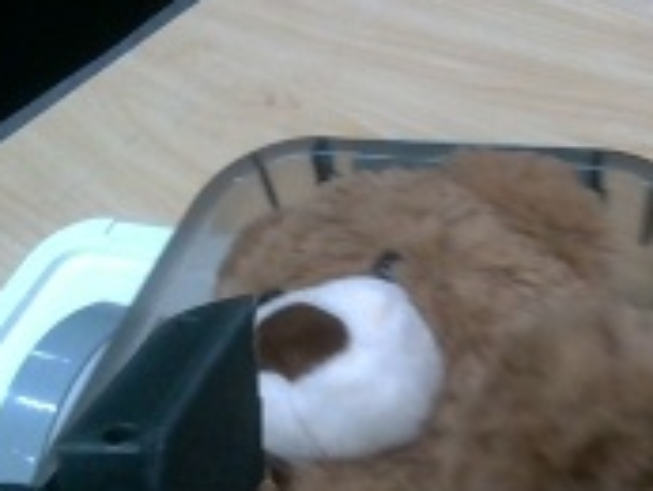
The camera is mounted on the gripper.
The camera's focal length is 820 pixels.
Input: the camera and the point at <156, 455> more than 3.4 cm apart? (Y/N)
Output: Y
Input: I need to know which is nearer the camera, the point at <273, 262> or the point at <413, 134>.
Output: the point at <273, 262>
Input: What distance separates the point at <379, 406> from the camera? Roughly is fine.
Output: 20 cm
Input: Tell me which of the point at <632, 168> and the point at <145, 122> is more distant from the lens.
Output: the point at <145, 122>
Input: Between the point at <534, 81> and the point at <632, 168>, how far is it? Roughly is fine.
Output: 26 cm
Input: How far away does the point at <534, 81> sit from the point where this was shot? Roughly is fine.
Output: 49 cm
